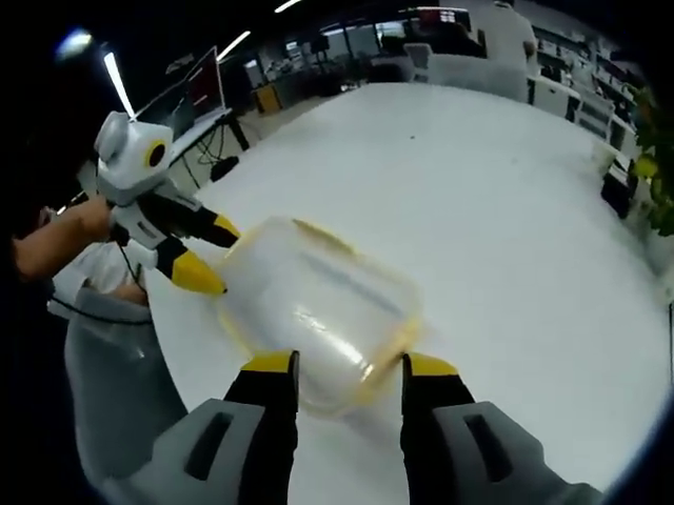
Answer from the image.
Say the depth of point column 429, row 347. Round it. Roughly 0.17m.
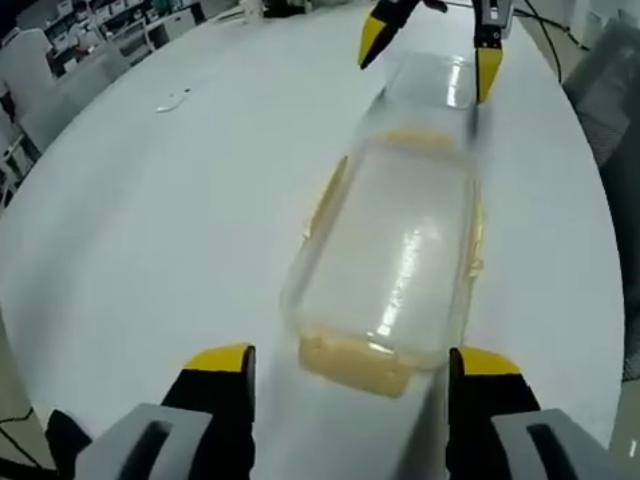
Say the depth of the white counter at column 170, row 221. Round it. Roughly 0.23m.
